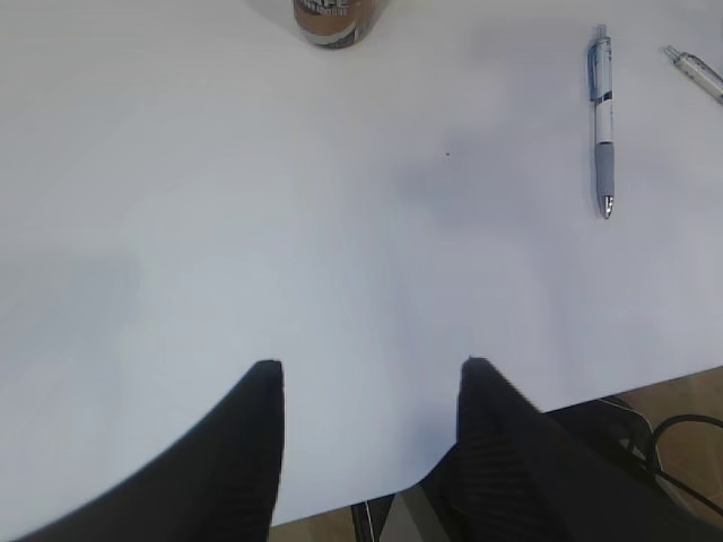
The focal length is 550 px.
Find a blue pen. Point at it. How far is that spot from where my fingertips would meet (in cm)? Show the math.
Where the fingertips would meet: pixel (372, 399), depth ≈ 12.0 cm
Blue pen: pixel (604, 113), depth ≈ 40.9 cm
Ahead = object depth - fingertip depth = 40.9 - 12.0 = 28.9 cm
Right of the fingertips ≈ 17.5 cm
Down from the fingertips ≈ -13.4 cm
Total distance = sqrt(ahead^2 + right^2 + down^2) = sqrt(28.9^2 + 17.5^2 + (-13.4)^2) = 36.3 cm
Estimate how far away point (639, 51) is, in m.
0.429
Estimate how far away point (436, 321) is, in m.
0.386
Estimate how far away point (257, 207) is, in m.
0.389
